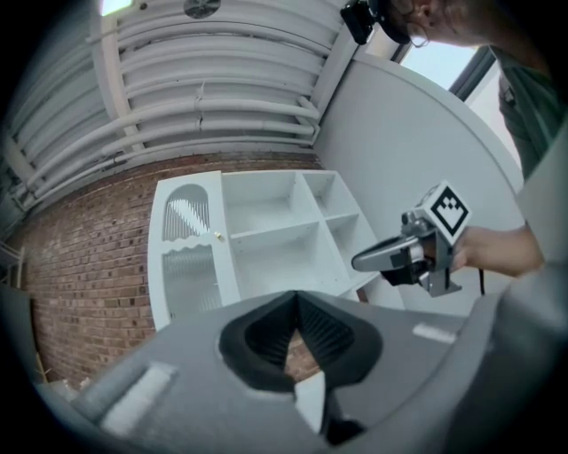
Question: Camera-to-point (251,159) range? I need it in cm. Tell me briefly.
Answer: Somewhere near 109.4 cm.

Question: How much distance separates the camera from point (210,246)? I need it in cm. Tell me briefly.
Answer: Approximately 40.6 cm.

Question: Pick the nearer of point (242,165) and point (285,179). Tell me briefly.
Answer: Looks like point (285,179).

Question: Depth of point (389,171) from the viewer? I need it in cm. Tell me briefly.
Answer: 80.5 cm or so.

